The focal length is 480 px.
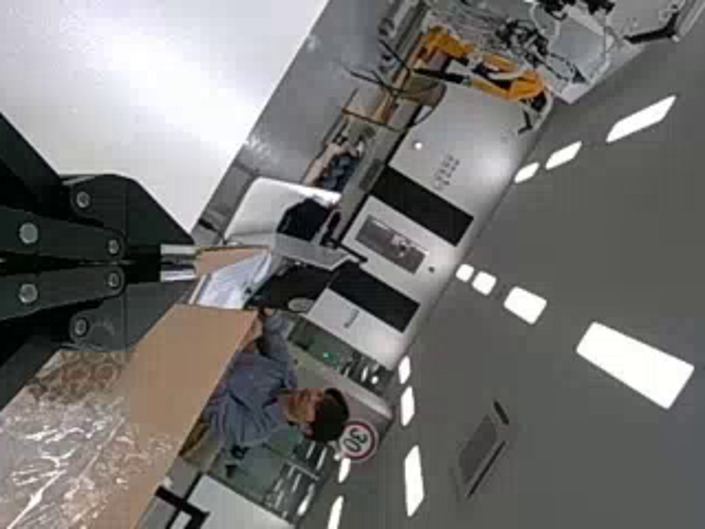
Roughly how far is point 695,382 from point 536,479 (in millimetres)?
1302

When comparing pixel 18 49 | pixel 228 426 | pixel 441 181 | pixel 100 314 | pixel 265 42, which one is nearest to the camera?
pixel 100 314

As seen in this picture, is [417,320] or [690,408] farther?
[417,320]

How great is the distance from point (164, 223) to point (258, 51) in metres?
0.37

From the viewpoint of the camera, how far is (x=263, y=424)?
6.971 ft

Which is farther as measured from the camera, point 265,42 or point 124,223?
point 265,42

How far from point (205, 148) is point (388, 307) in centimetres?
842.5

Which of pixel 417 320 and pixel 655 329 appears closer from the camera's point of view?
pixel 655 329

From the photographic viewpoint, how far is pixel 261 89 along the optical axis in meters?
0.55

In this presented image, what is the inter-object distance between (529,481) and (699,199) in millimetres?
2298

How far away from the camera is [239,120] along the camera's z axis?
0.54 meters

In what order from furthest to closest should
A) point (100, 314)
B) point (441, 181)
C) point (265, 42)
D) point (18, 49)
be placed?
point (441, 181), point (265, 42), point (18, 49), point (100, 314)

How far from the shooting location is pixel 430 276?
8827 millimetres

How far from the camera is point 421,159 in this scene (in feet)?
27.75

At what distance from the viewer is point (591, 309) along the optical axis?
3708mm

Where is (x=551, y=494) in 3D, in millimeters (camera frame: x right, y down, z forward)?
(1241, 1437, 2877)

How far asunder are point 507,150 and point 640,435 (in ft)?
22.88

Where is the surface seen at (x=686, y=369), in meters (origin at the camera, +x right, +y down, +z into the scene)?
(1.763, 0.555, 2.385)

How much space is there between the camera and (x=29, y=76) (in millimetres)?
290

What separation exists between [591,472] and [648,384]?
0.61 m

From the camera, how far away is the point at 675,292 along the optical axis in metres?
2.85

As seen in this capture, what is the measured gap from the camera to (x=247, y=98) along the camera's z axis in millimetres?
533

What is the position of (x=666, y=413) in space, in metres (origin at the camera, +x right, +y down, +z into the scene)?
(1.635, 0.777, 2.360)
